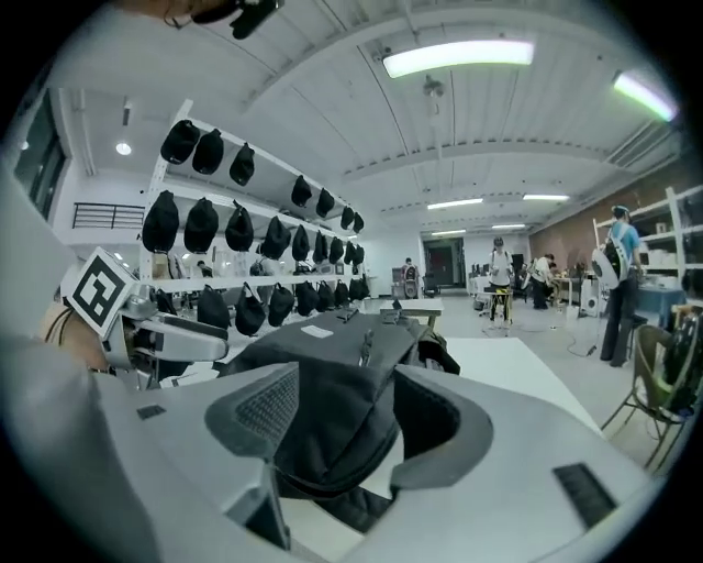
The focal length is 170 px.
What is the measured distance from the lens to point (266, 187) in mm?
1272

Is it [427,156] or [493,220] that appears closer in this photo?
[427,156]

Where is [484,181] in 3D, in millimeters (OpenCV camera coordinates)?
(2896, -2166, 2595)

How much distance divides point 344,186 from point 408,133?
1.489m

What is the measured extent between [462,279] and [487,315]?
1924 mm

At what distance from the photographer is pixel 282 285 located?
1.034 m

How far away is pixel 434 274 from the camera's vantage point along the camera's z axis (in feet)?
16.941

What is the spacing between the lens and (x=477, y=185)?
2786 millimetres

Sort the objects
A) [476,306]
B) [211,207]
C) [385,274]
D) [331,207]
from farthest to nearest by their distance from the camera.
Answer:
1. [385,274]
2. [476,306]
3. [331,207]
4. [211,207]

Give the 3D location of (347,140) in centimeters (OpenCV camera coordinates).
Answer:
(-1.6, -201.8, 189.6)

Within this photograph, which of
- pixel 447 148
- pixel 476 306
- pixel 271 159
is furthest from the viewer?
pixel 476 306

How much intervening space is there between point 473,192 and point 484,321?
3.002 m

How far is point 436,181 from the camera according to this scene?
2.907 metres

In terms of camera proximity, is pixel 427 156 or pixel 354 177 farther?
pixel 354 177

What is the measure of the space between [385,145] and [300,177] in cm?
177.5

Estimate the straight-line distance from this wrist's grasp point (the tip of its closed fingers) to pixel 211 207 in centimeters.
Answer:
87.6

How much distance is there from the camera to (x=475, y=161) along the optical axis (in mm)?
2050

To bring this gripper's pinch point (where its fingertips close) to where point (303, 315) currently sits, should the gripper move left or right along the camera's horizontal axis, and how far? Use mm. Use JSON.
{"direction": "left", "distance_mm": 325}

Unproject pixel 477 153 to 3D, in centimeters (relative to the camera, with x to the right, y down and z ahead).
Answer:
(187.7, -190.6, 167.3)

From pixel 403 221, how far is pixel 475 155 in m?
3.063

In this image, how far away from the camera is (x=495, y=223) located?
12.851 ft

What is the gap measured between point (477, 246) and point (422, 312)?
4.619 metres

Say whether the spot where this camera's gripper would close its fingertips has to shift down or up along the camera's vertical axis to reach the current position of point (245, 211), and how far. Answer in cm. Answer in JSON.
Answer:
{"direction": "up", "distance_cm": 45.1}

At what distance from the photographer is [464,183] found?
9.184ft

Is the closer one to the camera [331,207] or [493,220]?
[331,207]

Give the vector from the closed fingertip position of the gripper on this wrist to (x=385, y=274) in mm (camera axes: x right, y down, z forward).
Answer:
(1180, -355, 5172)

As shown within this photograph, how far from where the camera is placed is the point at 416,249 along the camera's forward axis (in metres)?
4.778
